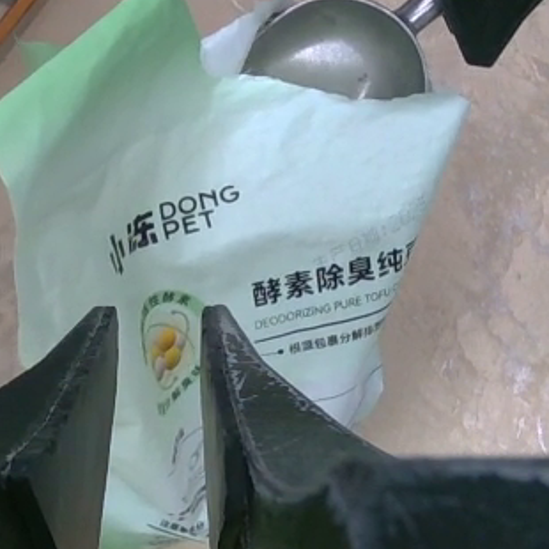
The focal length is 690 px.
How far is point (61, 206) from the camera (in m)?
0.21
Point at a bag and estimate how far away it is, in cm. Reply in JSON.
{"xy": [177, 190], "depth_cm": 24.4}
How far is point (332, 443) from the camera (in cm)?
7.7
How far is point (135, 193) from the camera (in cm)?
23.5
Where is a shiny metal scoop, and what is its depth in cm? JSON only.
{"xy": [342, 45], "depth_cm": 30.1}
